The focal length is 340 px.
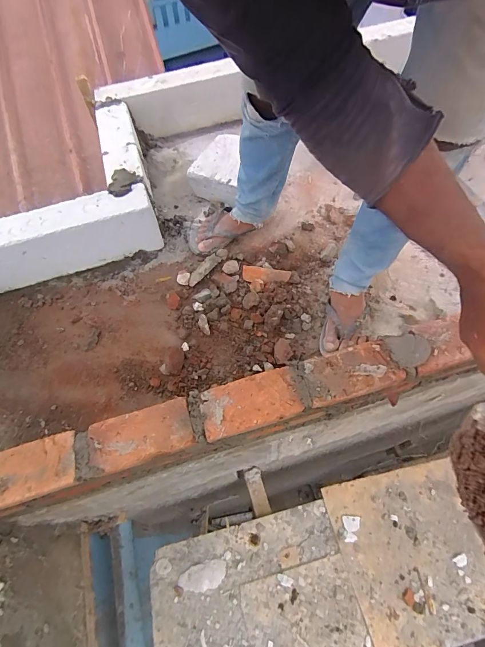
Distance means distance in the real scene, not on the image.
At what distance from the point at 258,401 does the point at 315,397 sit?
0.343 ft

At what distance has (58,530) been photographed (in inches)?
35.31

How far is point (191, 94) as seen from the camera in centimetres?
115.1

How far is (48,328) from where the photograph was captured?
34.55 inches

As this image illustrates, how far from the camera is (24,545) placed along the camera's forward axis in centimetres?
75.8

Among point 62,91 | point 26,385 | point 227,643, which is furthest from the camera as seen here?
point 62,91

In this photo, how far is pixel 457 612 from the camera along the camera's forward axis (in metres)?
0.917

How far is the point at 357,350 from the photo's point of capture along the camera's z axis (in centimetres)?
65.4

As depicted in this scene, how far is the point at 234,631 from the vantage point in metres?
0.927

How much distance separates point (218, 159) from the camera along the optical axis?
100.8 cm

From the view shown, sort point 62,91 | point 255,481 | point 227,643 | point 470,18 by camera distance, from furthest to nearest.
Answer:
point 62,91 → point 255,481 → point 227,643 → point 470,18

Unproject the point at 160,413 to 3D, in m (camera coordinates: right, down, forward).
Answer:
(-0.151, 0.167, 0.630)

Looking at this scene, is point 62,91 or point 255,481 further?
point 62,91

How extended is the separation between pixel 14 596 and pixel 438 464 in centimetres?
114.9

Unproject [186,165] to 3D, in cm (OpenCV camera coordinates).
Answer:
(-19.4, -54.2, 116.8)

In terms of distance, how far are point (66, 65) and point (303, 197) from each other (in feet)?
4.450

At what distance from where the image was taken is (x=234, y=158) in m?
0.993

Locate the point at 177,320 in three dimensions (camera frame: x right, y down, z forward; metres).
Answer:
(-0.170, -0.008, 0.883)

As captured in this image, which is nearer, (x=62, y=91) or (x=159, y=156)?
(x=159, y=156)

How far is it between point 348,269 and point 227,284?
0.998 ft

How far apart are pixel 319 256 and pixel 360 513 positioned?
776mm

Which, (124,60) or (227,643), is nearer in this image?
(227,643)

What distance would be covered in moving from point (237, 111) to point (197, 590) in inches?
60.57
